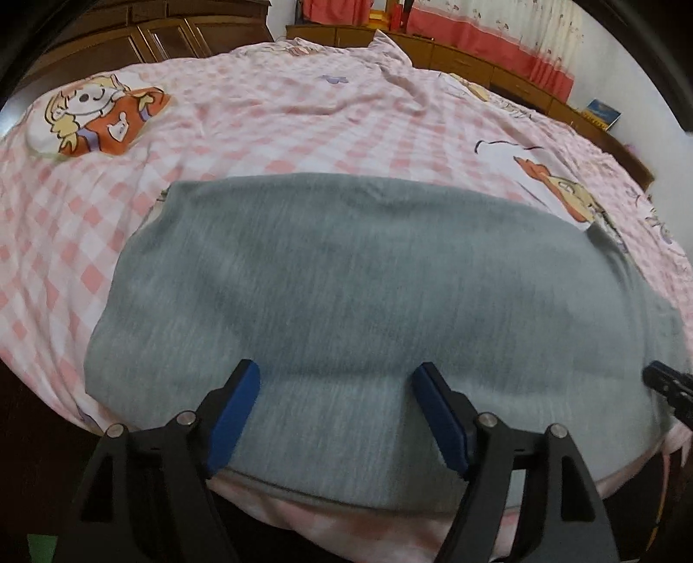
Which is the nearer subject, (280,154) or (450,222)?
(450,222)

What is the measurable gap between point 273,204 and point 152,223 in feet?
0.23

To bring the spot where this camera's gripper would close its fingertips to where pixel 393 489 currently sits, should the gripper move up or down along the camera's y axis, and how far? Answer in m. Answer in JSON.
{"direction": "down", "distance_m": 0.045}

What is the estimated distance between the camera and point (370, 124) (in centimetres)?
28.3

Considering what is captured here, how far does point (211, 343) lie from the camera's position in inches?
4.20

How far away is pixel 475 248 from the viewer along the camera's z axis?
4.92 inches

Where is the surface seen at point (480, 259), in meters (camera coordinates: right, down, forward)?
(0.076, -0.019, 0.123)

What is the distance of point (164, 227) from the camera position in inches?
4.71

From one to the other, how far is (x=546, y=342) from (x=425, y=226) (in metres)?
0.10

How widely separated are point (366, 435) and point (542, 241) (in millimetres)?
154

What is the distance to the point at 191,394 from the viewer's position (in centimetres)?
9.8

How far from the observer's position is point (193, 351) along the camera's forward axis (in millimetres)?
104

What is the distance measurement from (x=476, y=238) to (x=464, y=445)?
10.5 cm

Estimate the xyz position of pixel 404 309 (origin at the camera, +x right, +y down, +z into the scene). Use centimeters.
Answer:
(3.1, 0.6, 11.5)

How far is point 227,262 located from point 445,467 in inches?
5.38

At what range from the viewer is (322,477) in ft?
0.30

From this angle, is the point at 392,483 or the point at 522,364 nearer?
the point at 392,483

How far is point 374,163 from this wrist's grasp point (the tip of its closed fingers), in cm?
14.8

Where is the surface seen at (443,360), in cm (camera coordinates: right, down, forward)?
(4.8, 2.9, 10.9)

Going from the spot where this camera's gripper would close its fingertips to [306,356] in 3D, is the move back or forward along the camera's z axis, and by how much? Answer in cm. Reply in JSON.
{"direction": "back", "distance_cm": 2.2}

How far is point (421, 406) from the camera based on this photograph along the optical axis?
0.10 metres

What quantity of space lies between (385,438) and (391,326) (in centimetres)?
4.8

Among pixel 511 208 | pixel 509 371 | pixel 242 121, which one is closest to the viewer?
pixel 509 371

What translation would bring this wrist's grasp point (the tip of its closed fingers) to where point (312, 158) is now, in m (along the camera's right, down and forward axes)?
(-0.016, -0.130, 0.036)

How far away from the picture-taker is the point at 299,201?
0.13 meters

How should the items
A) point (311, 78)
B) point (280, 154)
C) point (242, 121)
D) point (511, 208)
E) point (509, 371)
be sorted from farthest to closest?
point (311, 78), point (242, 121), point (280, 154), point (511, 208), point (509, 371)

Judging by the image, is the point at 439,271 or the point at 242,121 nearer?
the point at 439,271
